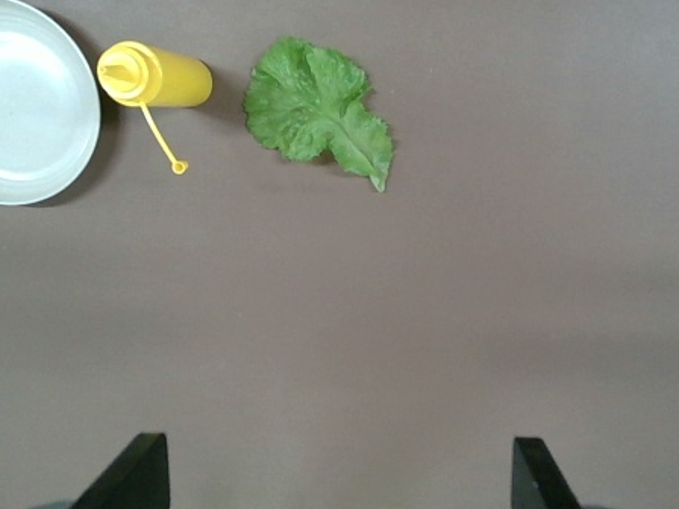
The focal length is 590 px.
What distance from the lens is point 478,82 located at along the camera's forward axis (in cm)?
55.8

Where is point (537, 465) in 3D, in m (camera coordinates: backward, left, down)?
(-0.128, -0.044, 0.047)

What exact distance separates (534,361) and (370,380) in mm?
179

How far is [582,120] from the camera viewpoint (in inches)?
21.95

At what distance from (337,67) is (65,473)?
0.558m

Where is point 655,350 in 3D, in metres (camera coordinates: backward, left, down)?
(-0.610, -0.342, 0.104)

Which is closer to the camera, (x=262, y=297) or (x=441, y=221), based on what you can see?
(x=441, y=221)

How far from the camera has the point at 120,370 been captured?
0.672 metres

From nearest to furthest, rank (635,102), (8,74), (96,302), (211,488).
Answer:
(635,102)
(8,74)
(96,302)
(211,488)

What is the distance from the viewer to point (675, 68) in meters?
0.537

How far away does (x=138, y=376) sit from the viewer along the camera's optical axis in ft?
2.203

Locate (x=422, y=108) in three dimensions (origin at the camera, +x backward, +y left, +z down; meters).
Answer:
(-0.570, -0.082, -0.144)

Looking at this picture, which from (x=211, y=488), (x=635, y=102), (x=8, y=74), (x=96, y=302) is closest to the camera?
(x=635, y=102)

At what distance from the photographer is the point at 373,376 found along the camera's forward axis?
0.646m

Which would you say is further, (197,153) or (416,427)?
(416,427)

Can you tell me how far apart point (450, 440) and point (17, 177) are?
53.7cm

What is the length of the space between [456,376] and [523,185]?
0.718 feet

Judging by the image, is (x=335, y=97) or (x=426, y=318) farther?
(x=426, y=318)

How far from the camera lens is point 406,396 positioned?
64.9 cm

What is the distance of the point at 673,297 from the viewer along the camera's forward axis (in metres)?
0.594

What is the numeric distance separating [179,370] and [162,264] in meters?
0.122

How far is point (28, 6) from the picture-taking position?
55.6cm

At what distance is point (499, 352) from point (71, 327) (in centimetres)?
46.6
